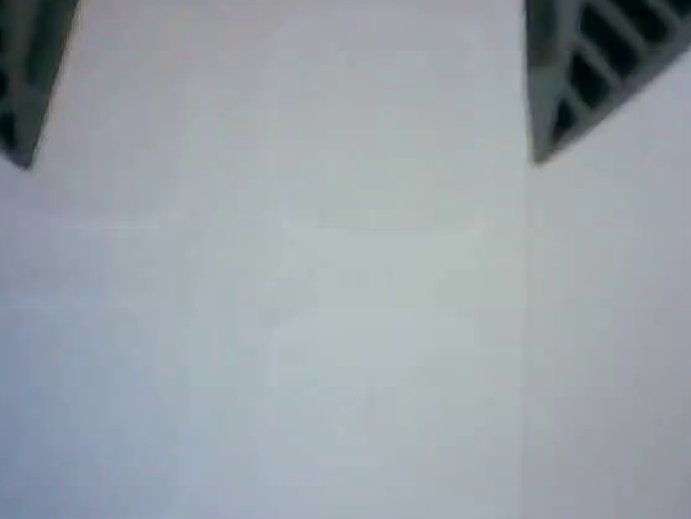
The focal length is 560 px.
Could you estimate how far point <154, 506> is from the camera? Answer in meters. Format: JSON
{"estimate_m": 0.275}
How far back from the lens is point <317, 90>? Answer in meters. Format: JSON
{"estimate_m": 0.274}
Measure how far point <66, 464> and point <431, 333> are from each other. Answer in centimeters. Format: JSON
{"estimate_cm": 19.2}
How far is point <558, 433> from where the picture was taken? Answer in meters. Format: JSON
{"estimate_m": 0.271}
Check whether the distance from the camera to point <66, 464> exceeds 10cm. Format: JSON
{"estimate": true}
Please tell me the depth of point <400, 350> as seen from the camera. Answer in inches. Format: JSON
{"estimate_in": 10.7}
